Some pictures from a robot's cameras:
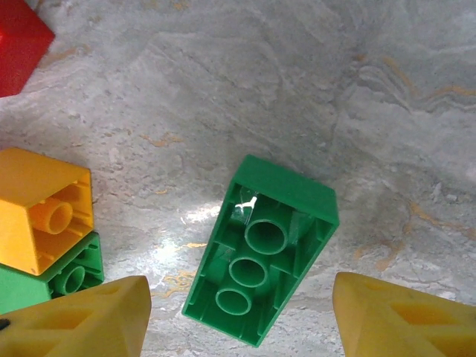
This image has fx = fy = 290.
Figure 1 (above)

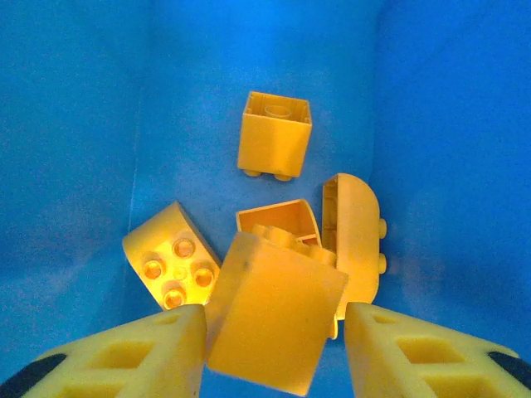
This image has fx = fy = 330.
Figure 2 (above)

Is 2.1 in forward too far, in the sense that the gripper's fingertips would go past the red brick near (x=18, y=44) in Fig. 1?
Yes
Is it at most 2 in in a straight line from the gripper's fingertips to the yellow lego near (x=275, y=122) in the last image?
No
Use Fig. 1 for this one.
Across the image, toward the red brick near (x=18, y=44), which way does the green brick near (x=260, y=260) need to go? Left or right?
Left
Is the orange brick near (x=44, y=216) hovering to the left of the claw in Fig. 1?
Yes
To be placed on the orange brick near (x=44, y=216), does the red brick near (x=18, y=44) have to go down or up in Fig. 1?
Down
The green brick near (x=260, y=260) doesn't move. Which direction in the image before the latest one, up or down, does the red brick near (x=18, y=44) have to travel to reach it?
Down
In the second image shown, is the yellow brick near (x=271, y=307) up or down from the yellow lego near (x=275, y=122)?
Down
